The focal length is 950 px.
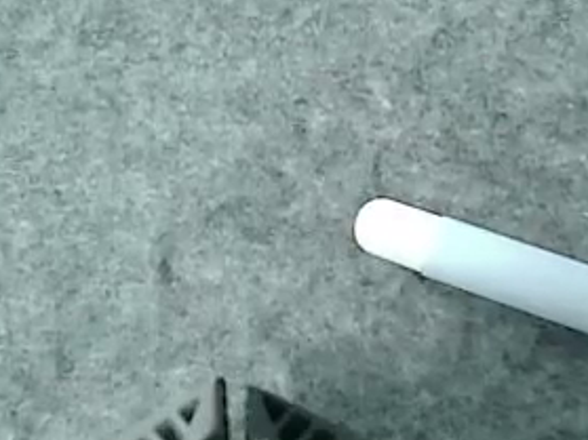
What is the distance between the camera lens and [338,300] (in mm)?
184

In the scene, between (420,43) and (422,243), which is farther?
(420,43)

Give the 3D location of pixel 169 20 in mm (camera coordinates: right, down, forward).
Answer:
(-28, -45, 216)

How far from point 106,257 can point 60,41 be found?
0.055 metres

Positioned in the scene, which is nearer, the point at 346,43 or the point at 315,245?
the point at 315,245

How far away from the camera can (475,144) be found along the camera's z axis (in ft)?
0.654

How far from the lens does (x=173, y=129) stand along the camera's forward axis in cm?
20.2

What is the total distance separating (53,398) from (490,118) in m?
0.105

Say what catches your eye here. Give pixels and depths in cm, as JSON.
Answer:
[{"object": "pale blue pen", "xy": [561, 297], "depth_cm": 17.4}]

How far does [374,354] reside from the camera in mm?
179

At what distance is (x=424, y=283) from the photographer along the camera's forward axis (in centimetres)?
18.5

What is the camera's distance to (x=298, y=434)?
0.399 ft

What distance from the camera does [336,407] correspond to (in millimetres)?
174

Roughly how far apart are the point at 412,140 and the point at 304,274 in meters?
0.038

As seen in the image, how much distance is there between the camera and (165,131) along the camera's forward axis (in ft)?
0.663

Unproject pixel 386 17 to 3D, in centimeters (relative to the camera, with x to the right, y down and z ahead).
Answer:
(2.1, -4.5, 21.5)

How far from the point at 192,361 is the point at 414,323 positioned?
43mm
